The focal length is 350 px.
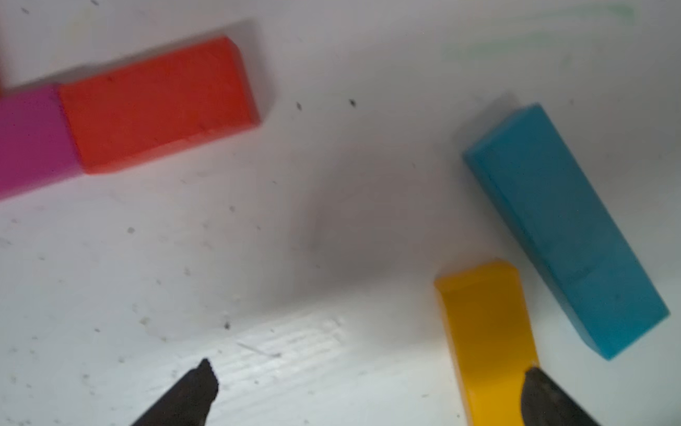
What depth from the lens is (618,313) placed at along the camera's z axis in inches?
5.01

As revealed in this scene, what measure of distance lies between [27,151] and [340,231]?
0.363ft

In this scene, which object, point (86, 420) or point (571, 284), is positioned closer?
point (571, 284)

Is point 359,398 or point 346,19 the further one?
point 359,398

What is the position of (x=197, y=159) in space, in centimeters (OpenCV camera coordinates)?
(-5.4, -1.9, 13.6)

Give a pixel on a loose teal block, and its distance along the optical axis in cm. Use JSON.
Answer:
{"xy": [562, 229], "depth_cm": 12.3}

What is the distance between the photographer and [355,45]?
0.13 m

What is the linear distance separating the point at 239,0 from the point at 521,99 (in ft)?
0.37

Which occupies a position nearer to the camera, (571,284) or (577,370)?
(571,284)

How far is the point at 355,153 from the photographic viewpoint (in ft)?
0.44

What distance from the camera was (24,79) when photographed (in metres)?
0.13

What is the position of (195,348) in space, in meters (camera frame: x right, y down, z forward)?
(-0.057, 0.049, 0.146)

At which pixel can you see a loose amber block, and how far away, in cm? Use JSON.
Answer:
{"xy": [489, 336], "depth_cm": 13.0}

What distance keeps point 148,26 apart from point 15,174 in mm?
65

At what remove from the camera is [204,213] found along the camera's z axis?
13.8cm

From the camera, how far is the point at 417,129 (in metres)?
0.13

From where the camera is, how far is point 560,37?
12.9cm

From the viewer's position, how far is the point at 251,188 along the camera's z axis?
5.38 inches

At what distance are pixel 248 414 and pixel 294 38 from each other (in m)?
0.14
